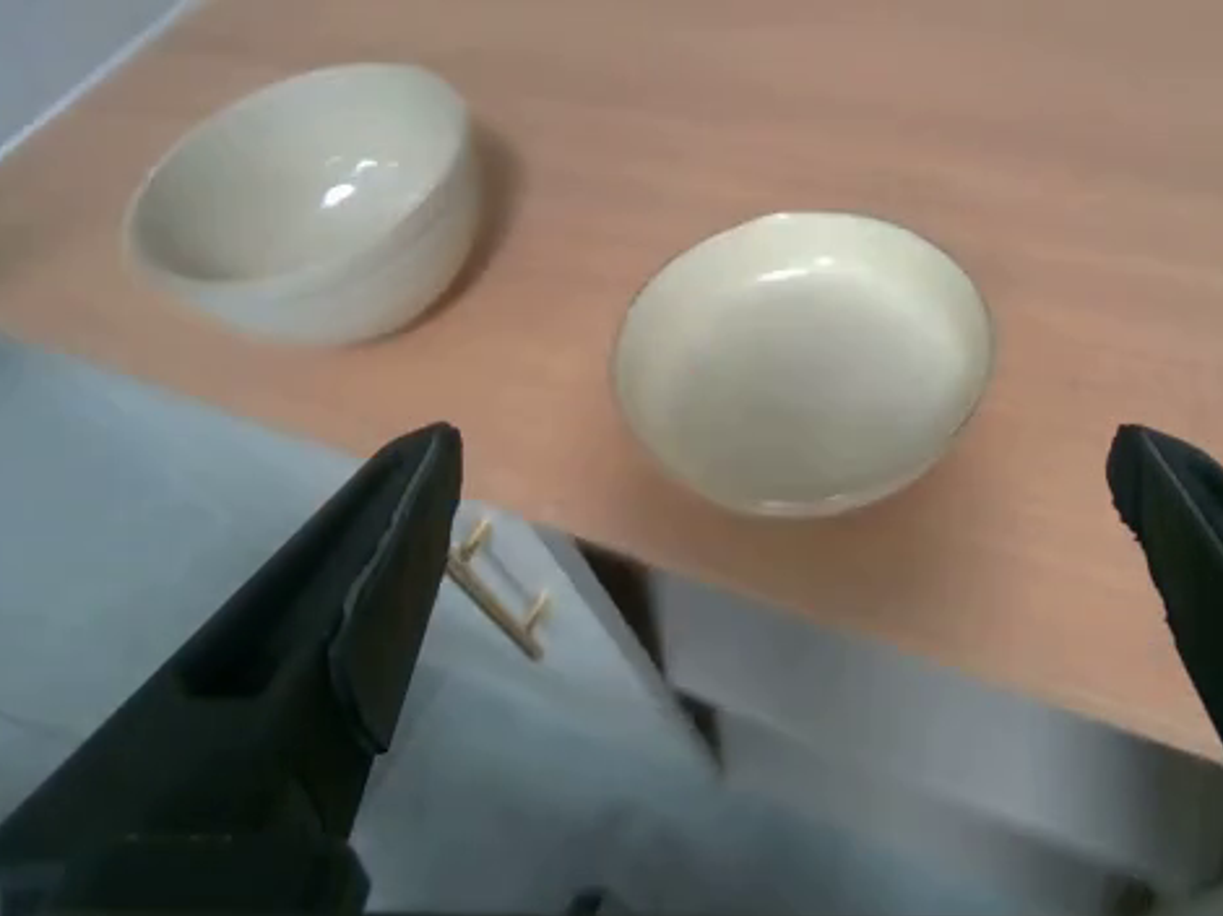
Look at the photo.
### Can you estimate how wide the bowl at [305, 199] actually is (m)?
Best guess: 0.140 metres.

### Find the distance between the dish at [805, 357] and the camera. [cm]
Approximately 33.9 centimetres.

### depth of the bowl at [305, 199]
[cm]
Close to 41.0 centimetres.

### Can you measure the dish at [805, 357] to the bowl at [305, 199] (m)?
About 0.261 metres.

